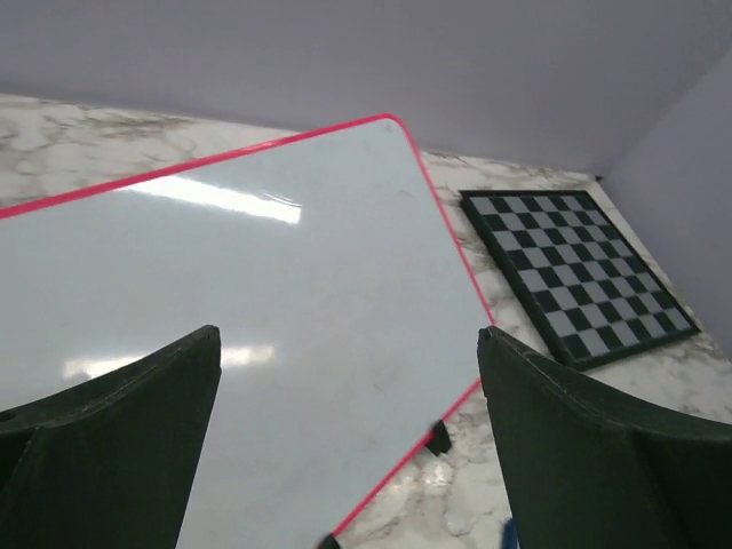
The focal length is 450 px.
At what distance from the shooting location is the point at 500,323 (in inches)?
22.88

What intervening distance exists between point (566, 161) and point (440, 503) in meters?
0.738

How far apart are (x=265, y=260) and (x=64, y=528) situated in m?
0.280

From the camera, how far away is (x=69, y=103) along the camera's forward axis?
0.545 metres

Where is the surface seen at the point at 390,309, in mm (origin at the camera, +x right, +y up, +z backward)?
(20, -27, -416)

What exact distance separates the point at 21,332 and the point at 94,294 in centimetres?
4.1

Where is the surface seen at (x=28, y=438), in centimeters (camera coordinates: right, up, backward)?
(-5.0, -2.3, -6.5)

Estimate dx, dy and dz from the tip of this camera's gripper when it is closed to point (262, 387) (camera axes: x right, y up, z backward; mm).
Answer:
(-71, -59, -175)

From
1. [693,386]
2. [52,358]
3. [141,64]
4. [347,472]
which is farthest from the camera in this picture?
[693,386]

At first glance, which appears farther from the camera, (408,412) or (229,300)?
(408,412)

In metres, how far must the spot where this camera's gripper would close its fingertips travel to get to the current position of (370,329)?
0.248

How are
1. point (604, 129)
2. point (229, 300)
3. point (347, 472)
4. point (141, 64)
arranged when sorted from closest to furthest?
1. point (229, 300)
2. point (347, 472)
3. point (141, 64)
4. point (604, 129)

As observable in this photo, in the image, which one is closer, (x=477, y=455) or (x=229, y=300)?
(x=229, y=300)

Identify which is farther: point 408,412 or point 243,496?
point 408,412

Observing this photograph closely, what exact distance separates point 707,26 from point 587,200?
12.26 inches

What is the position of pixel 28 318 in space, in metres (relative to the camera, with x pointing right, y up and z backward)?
(-0.191, -0.022, -0.248)

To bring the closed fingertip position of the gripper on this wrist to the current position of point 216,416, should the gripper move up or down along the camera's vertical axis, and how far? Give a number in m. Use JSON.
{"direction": "down", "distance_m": 0.073}

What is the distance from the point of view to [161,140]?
56.1cm

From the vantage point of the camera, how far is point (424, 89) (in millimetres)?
674

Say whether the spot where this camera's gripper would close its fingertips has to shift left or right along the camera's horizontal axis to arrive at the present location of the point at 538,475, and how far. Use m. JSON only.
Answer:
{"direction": "right", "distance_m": 0.044}

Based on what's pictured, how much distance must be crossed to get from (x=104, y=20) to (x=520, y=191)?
626mm

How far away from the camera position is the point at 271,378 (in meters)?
0.330

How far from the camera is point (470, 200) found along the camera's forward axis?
68.6 cm

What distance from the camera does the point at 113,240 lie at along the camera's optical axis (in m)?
0.283

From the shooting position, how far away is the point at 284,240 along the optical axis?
36.1cm

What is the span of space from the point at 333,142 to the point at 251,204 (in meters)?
0.112

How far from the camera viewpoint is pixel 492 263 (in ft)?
2.125
